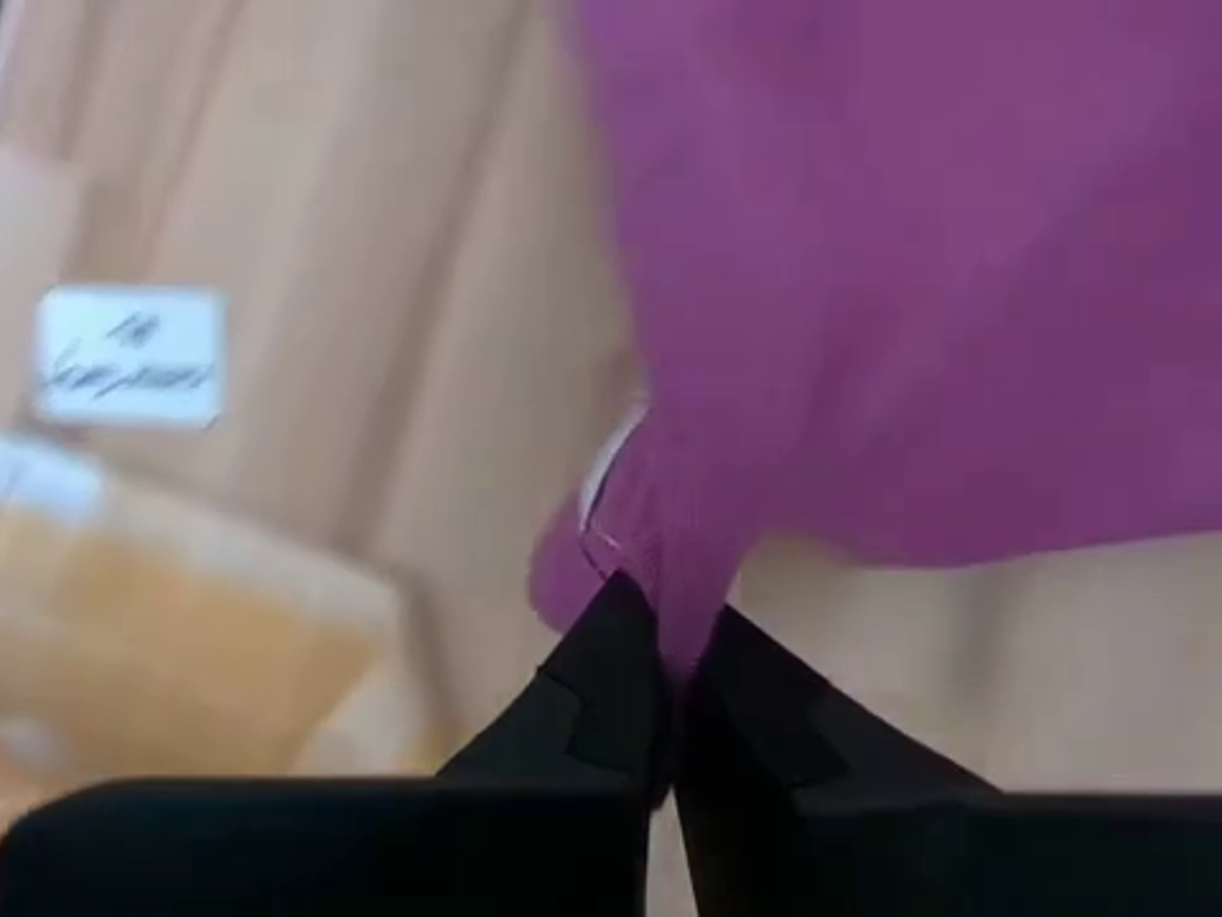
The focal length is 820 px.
Give your best guess for how wide the white tag seen at [128, 342] is. Roughly is fine. Write numbers in words. two inches
Tell me the distance from the viewpoint to the white tag seen at [128, 342]. Roughly is fine. Write numbers in words. eight inches
